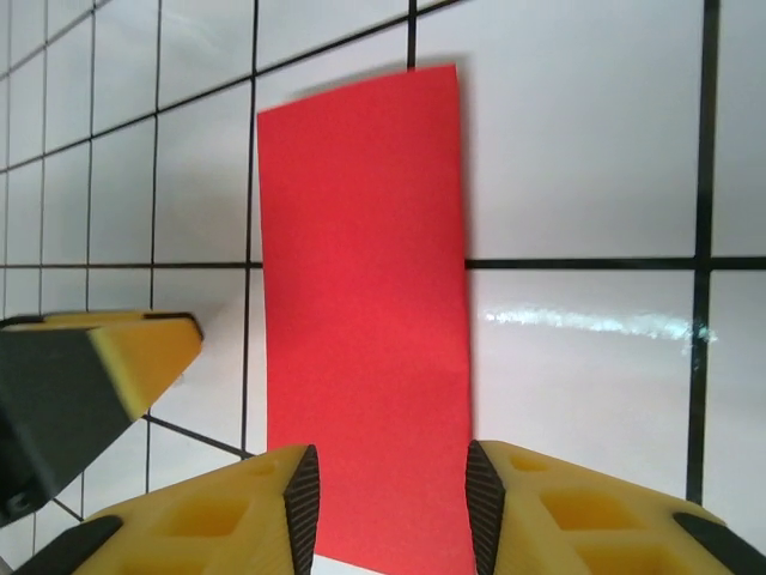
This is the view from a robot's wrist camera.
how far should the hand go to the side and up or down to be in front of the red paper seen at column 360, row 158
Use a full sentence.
You point straight at the red paper seen at column 360, row 158 after moving 12 mm left and 33 mm up.
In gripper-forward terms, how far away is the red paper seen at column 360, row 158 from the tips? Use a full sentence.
Looking down the gripper's axis, the fingertips are behind the red paper seen at column 360, row 158 by 140 mm.
